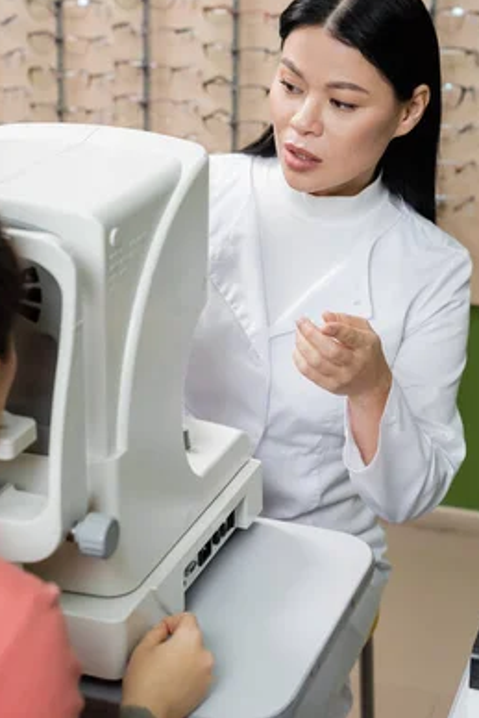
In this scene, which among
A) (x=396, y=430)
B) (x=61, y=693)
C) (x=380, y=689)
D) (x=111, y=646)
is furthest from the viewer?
(x=380, y=689)

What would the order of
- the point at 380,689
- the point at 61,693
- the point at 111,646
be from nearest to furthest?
the point at 61,693
the point at 111,646
the point at 380,689

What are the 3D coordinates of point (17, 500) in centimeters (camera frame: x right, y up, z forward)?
(-20, -13, 122)

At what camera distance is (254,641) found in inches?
52.2

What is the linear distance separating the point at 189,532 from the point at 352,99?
647 mm

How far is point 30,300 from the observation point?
1224mm

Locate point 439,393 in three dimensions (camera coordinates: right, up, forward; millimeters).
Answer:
(263, -45, 1751)

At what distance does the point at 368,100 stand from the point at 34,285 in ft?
2.24

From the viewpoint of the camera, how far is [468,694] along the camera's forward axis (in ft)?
4.40

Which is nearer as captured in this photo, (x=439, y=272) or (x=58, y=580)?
(x=58, y=580)

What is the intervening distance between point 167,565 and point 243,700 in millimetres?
158

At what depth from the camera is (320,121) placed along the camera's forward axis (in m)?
1.73

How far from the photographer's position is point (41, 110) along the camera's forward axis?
10.6ft

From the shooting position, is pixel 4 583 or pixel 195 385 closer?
pixel 4 583

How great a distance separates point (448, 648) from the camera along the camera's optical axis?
2.81 meters

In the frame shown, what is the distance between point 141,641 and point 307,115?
30.0 inches

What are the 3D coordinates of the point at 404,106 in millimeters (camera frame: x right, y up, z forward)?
(223, 343, 1789)

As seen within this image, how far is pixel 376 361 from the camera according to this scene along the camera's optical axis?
150cm

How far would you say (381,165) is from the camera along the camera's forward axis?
1.89 meters

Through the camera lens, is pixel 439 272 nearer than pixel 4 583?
No

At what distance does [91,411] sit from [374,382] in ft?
1.44

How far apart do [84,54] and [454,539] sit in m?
1.47

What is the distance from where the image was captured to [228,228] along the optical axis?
1862mm
